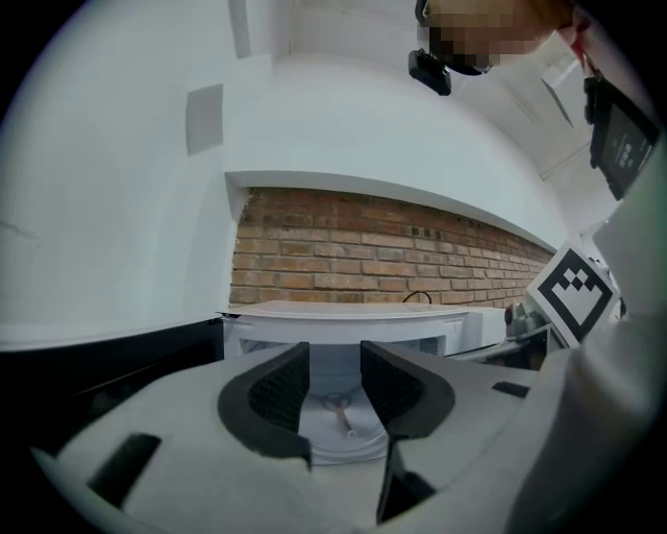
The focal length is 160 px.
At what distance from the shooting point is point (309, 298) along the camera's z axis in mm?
522

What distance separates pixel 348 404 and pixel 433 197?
72.1 cm

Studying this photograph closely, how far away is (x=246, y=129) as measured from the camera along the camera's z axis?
0.407 meters

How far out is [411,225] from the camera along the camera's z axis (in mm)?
635

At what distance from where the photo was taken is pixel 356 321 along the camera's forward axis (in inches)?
7.02

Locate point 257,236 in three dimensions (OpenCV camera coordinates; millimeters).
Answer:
(-279, -108, 540)

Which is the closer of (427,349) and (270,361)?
(270,361)

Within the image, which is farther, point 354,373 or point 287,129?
point 287,129

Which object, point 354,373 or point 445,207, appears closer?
point 354,373

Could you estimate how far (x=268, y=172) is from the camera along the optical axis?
17.63 inches

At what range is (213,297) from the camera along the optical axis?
40.5 cm

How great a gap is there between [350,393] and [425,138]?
978 millimetres

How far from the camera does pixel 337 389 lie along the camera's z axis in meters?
0.318

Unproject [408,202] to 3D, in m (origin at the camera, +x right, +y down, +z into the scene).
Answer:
(0.339, -0.287, 0.655)

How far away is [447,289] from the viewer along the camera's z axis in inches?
23.76

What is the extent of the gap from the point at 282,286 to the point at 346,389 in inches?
14.34

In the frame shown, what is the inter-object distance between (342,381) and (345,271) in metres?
0.346
